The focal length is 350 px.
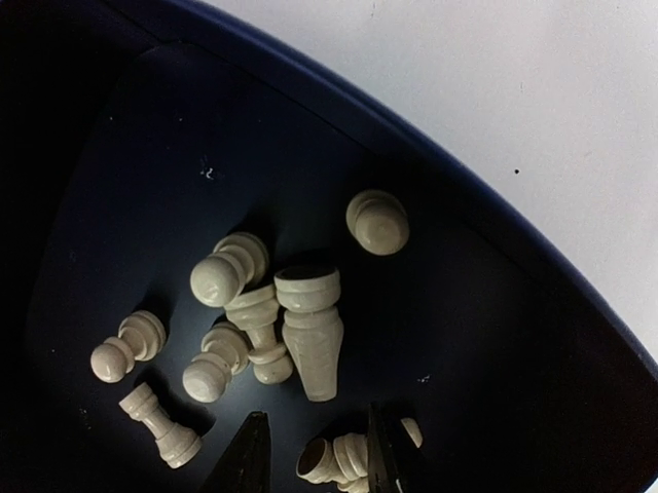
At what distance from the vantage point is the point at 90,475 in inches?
4.57

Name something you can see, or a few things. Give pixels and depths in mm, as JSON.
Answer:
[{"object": "dark blue tray", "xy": [339, 102], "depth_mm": 93}]

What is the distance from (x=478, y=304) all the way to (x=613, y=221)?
6.0cm

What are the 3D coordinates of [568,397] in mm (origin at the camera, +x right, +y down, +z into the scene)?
(92, 56, 101)

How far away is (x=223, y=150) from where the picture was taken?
9.6 cm

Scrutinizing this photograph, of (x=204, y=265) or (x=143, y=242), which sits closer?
(x=204, y=265)

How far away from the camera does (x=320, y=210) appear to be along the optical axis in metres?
0.097

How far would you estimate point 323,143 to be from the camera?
0.308 ft

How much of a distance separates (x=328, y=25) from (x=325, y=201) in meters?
0.053

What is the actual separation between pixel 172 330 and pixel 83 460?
0.098 meters

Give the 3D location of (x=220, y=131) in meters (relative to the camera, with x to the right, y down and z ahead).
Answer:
(-0.029, -0.033, 0.095)

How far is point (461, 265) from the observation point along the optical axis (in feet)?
0.318

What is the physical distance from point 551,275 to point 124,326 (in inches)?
5.41

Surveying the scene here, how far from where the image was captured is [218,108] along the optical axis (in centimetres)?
9.3

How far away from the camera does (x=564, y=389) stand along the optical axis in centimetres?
10.1

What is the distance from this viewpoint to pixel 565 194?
9.3 cm

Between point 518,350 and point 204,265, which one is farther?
point 518,350
